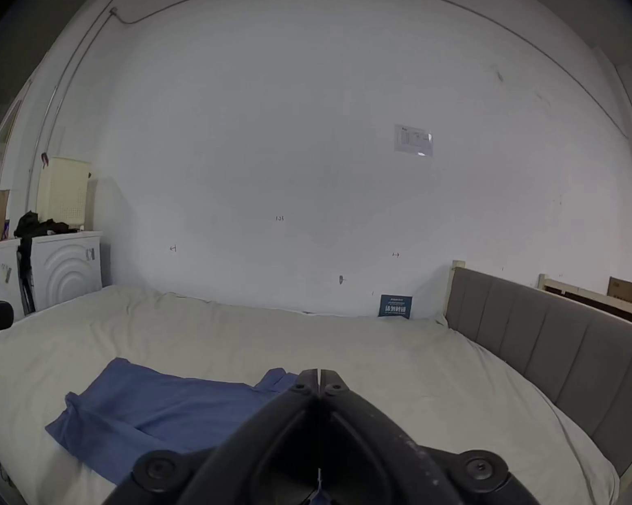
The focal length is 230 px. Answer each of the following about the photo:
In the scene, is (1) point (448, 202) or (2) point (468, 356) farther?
(1) point (448, 202)

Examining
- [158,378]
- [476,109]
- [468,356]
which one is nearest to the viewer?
[158,378]

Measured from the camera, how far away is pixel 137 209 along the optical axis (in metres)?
1.190

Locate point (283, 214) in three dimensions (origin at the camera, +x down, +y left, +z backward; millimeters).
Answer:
(-195, 165, -1153)

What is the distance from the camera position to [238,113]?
1122mm

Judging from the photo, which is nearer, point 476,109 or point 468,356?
point 468,356

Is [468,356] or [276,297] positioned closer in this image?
[468,356]

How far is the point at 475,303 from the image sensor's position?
79.5 cm

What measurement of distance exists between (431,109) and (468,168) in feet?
1.320

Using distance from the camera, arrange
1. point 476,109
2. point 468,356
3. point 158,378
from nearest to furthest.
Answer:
point 158,378 < point 468,356 < point 476,109

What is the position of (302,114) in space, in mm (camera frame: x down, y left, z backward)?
(-750, 74, -1111)

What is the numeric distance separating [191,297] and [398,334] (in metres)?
1.120

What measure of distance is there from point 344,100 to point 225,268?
3.676 feet

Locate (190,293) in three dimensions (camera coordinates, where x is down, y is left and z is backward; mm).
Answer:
(227, 728, -1199)

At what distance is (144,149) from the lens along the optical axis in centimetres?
116.0

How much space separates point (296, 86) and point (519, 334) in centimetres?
152.7

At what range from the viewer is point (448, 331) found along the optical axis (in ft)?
2.916

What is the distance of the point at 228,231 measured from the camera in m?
1.171

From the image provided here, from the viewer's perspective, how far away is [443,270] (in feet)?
3.725

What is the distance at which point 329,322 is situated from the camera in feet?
3.268

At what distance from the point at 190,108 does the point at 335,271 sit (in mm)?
1335

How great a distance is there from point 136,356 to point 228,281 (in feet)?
2.303

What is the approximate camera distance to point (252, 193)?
3.782ft
